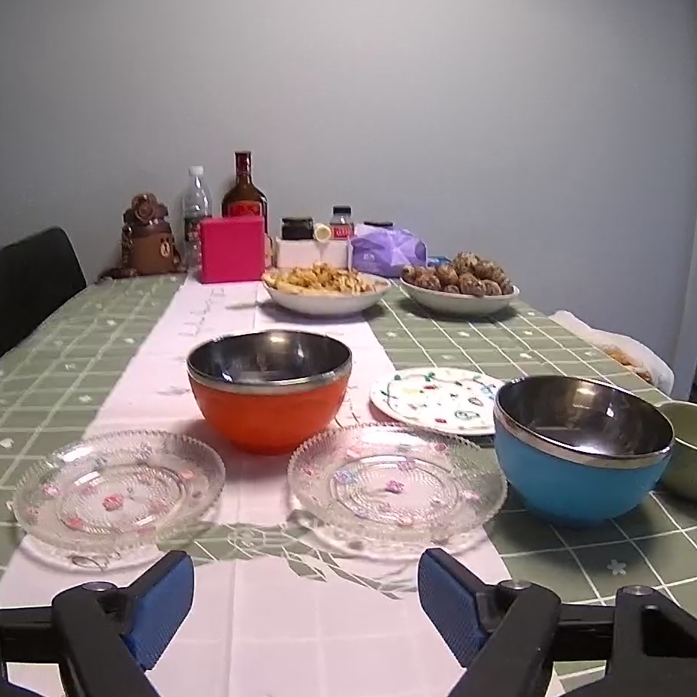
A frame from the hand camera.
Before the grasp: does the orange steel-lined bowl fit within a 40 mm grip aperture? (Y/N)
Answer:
N
